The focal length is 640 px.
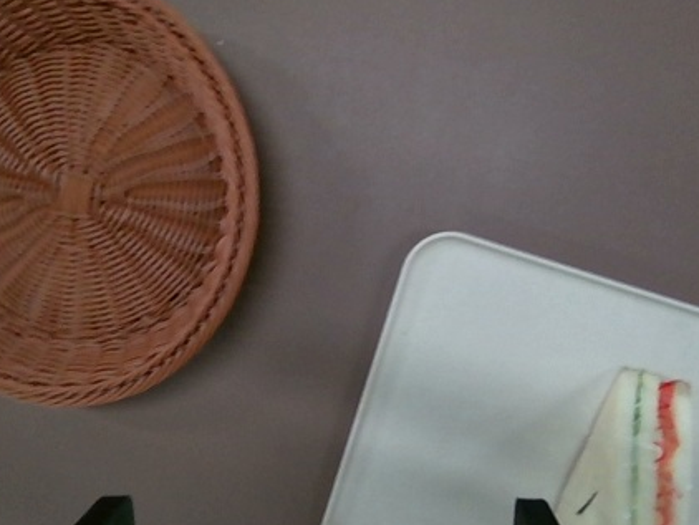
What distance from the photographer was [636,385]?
0.432 m

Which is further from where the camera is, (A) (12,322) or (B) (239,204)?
(A) (12,322)

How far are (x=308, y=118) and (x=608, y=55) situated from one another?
20.8 centimetres

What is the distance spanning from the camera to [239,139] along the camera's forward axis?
0.411m

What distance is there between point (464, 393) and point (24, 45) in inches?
15.82

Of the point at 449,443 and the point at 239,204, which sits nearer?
the point at 239,204

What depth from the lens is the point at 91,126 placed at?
478 mm

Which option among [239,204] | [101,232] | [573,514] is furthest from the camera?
[101,232]

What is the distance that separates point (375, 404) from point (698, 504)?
239mm

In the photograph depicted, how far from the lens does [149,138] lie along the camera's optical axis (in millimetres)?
470

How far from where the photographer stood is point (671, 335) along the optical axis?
16.91 inches

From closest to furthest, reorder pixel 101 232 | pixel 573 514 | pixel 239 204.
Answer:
pixel 239 204, pixel 573 514, pixel 101 232

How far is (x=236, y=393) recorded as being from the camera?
483mm

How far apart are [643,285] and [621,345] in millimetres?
44

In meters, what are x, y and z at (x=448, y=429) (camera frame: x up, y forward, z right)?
(-0.122, 0.458, 0.072)

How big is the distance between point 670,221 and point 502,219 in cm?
11.2

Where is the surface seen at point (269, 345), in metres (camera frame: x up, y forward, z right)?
(-0.062, 0.477, -0.059)

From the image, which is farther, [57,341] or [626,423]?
[57,341]

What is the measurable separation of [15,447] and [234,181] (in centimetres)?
29.7

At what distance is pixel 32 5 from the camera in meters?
0.450

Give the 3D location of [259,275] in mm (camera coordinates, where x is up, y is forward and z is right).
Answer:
(-10, 475, -66)

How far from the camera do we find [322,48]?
18.14 inches

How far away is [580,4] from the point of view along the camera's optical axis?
43.2cm
